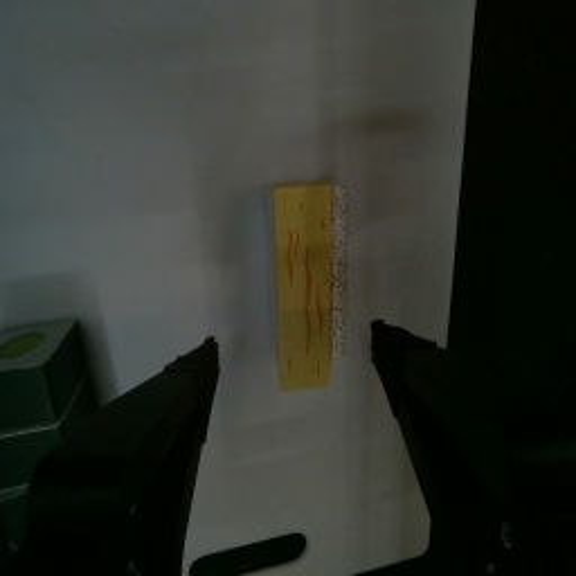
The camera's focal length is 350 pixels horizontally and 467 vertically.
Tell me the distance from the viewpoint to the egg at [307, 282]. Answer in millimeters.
164
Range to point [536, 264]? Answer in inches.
8.7
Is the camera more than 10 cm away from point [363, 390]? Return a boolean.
True
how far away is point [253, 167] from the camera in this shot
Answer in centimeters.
17.1
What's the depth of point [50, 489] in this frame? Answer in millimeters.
70
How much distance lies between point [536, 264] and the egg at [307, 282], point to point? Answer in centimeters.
16.1
